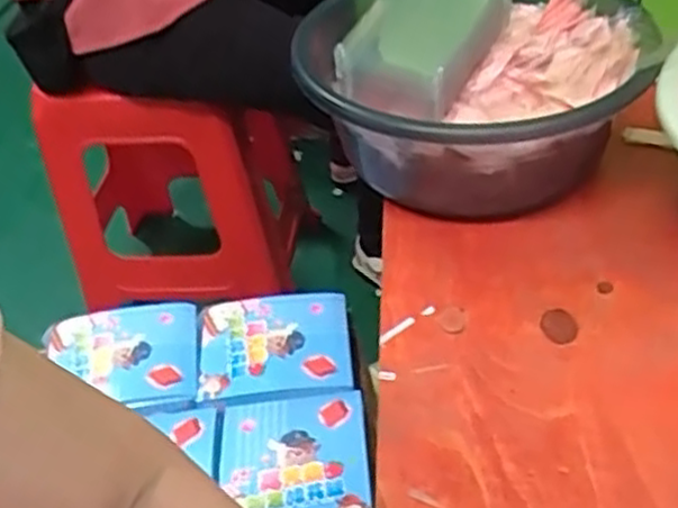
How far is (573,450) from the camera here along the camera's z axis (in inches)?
16.79

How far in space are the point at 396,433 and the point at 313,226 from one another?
1.20 m

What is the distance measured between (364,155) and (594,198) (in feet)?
0.59

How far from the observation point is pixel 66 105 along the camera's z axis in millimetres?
1201

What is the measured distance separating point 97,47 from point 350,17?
1.782 feet

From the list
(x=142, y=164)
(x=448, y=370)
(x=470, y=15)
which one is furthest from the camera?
(x=142, y=164)

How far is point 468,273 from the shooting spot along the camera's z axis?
55.0 centimetres

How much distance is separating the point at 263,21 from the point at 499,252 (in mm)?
803

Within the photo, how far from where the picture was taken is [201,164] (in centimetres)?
125.3

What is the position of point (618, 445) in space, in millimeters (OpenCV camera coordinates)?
(156, 107, 424)

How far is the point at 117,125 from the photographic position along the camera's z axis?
1210 millimetres

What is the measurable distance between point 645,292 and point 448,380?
152mm

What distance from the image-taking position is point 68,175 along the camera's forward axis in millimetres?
1273

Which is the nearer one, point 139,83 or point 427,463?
point 427,463

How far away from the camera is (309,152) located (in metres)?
1.80

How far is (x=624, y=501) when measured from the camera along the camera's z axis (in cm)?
40.1

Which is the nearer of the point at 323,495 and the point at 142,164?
the point at 323,495

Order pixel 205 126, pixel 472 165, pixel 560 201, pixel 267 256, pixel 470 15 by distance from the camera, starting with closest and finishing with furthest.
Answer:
pixel 472 165, pixel 560 201, pixel 470 15, pixel 205 126, pixel 267 256

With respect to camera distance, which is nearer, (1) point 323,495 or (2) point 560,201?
(2) point 560,201

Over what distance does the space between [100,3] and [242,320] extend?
489mm

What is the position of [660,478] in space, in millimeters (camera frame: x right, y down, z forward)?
(173, 121, 407)

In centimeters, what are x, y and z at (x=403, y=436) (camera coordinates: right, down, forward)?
(3.7, 10.6, 45.4)

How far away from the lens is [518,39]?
0.65m
